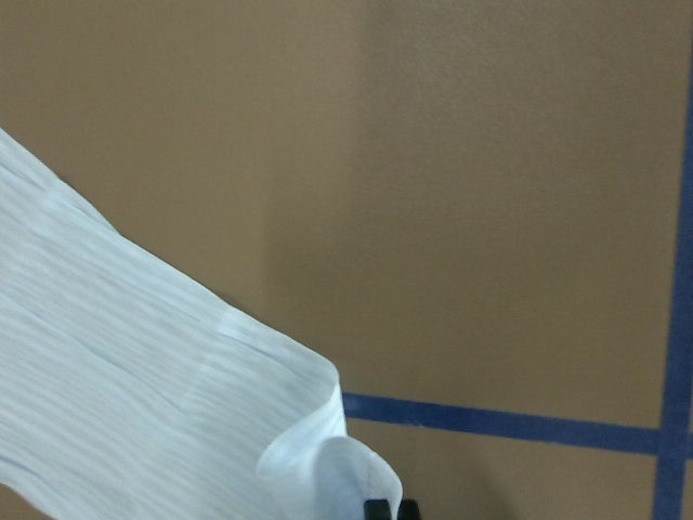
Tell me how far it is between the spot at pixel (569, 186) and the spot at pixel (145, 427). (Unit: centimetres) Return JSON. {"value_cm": 19.9}
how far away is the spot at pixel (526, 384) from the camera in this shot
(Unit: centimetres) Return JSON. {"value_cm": 19.2}
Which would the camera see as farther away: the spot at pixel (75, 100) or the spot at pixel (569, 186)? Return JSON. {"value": "spot at pixel (75, 100)"}
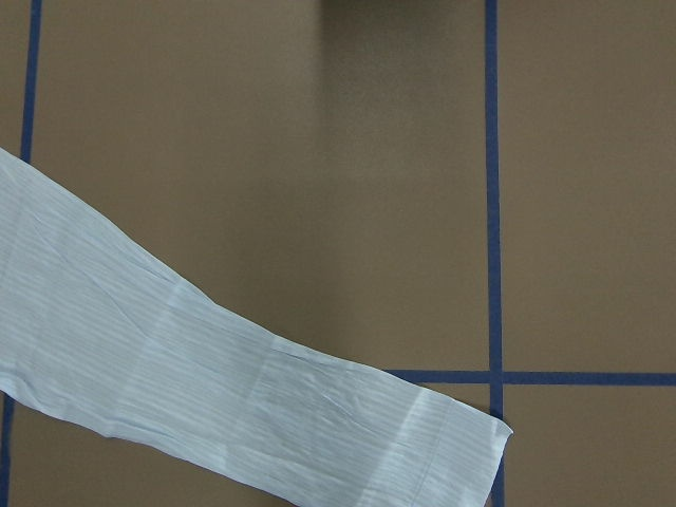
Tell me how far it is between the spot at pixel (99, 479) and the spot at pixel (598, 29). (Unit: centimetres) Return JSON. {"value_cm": 55.1}
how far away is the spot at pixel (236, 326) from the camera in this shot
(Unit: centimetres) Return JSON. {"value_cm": 40.1}
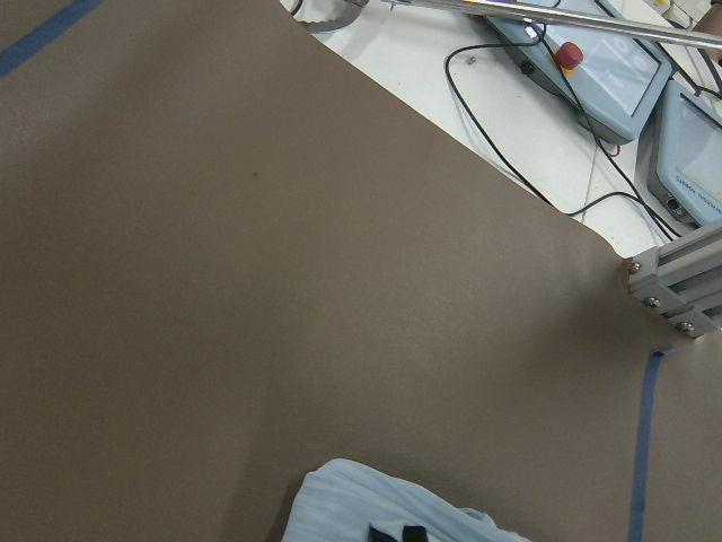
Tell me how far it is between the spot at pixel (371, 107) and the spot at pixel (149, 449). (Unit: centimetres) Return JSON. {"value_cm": 23.3}
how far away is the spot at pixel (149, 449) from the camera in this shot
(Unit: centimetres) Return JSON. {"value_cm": 20.4}
